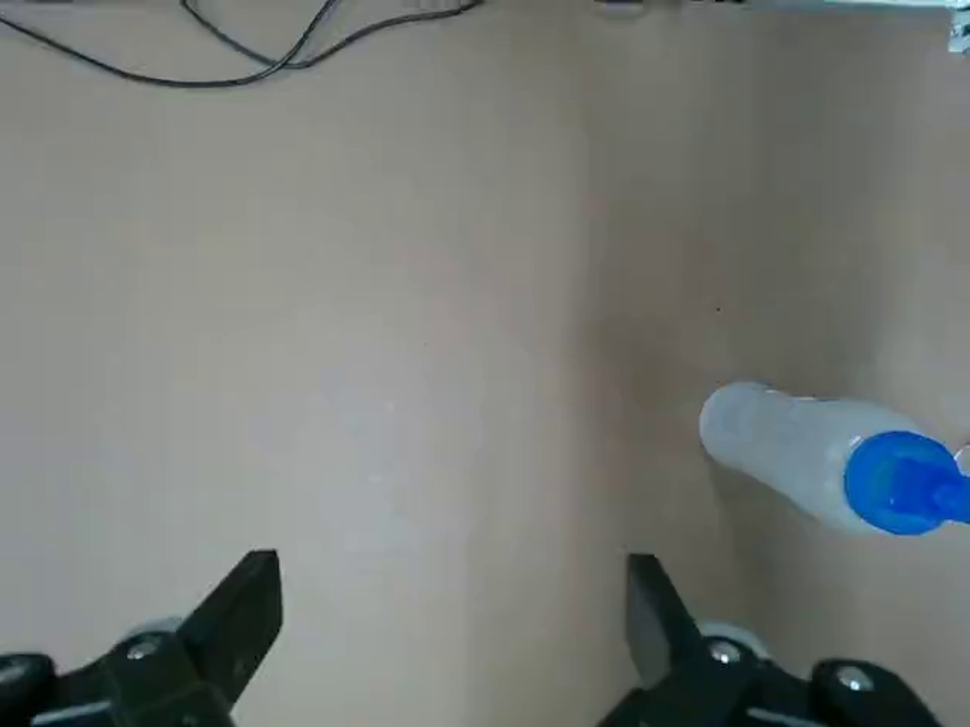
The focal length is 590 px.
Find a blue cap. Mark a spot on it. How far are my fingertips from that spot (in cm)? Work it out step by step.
Where the fingertips would meet: at (456, 562), depth ≈ 15.6 cm
Blue cap: at (907, 488), depth ≈ 34.3 cm
Ahead = object depth - fingertip depth = 34.3 - 15.6 = 18.7 cm
Right of the fingertips ≈ 25.5 cm
Down from the fingertips ≈ 1.8 cm
Distance = √(ahead² + right² + down²) = √(18.7² + 25.5² + 1.8²) = 31.7 cm
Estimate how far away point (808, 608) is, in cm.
60.2
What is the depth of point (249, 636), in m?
0.124
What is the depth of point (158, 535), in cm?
59.9
